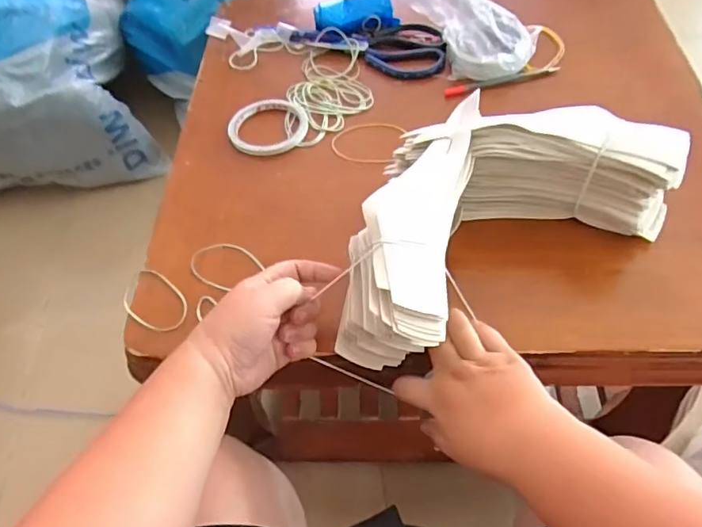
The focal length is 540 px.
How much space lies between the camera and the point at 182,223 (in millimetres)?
542

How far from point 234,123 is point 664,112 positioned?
48.4 centimetres

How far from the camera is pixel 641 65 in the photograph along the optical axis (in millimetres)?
649

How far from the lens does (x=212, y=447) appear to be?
377mm

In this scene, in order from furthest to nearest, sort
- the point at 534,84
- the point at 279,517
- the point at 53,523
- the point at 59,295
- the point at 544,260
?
1. the point at 59,295
2. the point at 534,84
3. the point at 544,260
4. the point at 279,517
5. the point at 53,523

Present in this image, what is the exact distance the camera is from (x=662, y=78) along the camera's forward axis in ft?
2.068

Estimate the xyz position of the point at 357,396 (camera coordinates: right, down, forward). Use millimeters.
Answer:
(10, 198, 801)

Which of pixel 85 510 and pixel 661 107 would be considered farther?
pixel 661 107

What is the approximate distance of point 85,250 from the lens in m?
1.083

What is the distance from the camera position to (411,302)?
393mm

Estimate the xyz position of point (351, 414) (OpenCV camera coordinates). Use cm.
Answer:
(0.0, 22.3, 79.6)

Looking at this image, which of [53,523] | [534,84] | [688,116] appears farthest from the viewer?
[534,84]

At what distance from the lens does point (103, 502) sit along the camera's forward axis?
316mm

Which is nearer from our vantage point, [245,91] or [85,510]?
[85,510]

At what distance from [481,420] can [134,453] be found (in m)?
0.238

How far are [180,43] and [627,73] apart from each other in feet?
2.602

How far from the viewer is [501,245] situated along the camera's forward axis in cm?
52.9

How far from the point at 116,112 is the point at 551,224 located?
910 millimetres

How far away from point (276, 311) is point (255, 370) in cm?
5.2

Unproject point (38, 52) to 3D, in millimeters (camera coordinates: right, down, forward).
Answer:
(-592, -399, 995)

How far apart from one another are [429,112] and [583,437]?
1.377ft

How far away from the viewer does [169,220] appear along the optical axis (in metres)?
0.546

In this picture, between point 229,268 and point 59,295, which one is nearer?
point 229,268
